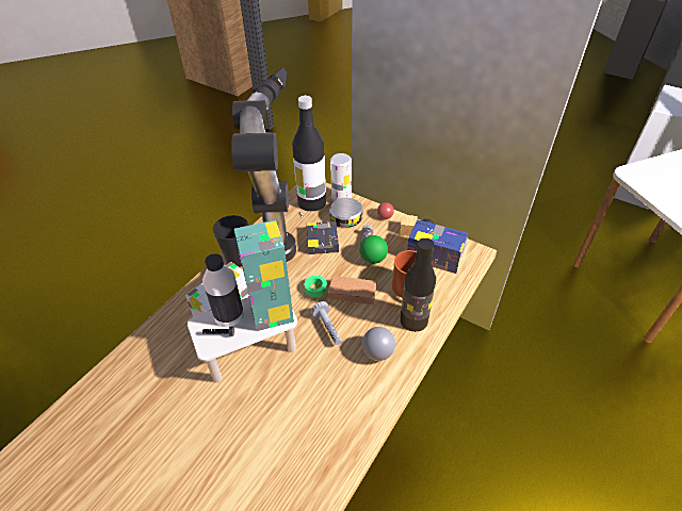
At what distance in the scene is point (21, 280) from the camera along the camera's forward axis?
2.01 metres

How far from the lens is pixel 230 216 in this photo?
116.6 centimetres

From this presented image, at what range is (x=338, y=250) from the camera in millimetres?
1221

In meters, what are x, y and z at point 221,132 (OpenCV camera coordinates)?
(-0.639, -0.656, 2.718)

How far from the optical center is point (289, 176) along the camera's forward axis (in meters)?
2.45

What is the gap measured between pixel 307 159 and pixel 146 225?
1.27 m

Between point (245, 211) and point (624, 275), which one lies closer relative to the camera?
point (624, 275)

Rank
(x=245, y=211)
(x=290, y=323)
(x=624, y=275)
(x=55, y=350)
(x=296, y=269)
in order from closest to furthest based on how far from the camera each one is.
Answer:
(x=290, y=323)
(x=296, y=269)
(x=55, y=350)
(x=624, y=275)
(x=245, y=211)

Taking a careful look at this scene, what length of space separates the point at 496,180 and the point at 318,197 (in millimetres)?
501

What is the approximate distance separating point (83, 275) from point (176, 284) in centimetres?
38.5

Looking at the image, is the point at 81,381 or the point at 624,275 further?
the point at 624,275

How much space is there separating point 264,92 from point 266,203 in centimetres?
34.3

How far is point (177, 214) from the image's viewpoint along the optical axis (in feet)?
7.44

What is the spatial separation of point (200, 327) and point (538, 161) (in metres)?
0.92

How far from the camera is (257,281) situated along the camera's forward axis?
0.86m

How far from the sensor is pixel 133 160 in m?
2.55

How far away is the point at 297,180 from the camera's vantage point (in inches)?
50.14

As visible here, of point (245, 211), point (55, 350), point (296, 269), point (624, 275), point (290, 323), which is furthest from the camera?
point (245, 211)

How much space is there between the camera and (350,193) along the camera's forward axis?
4.345 ft

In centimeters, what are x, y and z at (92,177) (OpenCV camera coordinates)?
(-120.2, -37.8, 246.2)

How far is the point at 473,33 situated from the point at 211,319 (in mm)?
875

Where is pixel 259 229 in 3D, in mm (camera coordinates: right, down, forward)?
(-137, -44, 853)

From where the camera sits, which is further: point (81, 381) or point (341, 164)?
point (341, 164)
